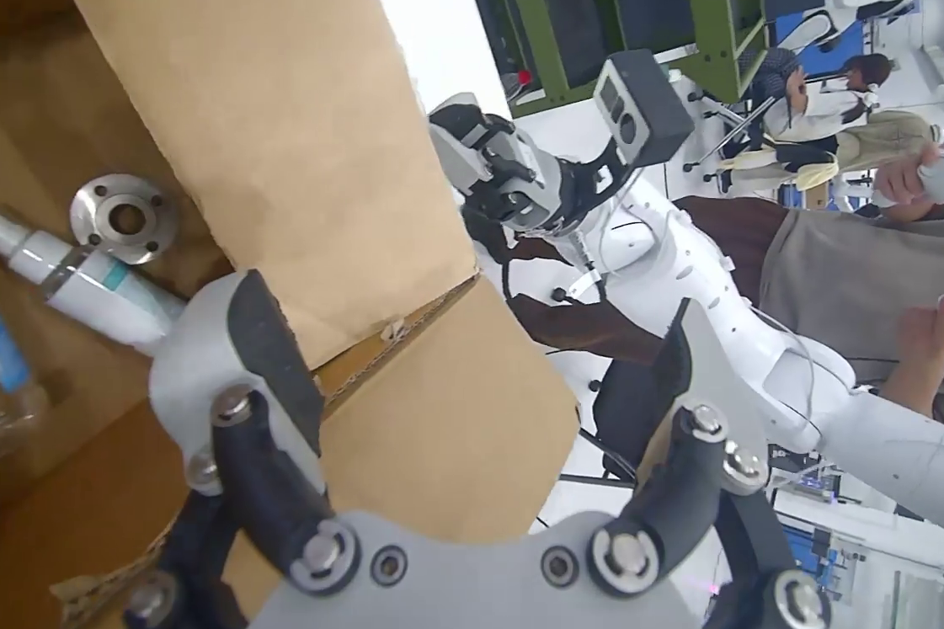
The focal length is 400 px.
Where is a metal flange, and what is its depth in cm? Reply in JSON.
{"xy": [125, 218], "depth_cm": 23.8}
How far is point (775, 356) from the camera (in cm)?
43.3
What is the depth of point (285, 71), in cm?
17.8
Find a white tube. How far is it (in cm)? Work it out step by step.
Position in the image: (81, 272)
Opposite edges: (54, 308), (85, 248)
Size in pixels = √((85 − 54)² + (308 − 248)²) = 68 px
Real size ≈ 3.5 cm
Distance from the camera = focal length × real size / size in pixels = 400 × 3.5 / 68 = 20.6 cm
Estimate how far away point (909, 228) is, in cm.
66.7
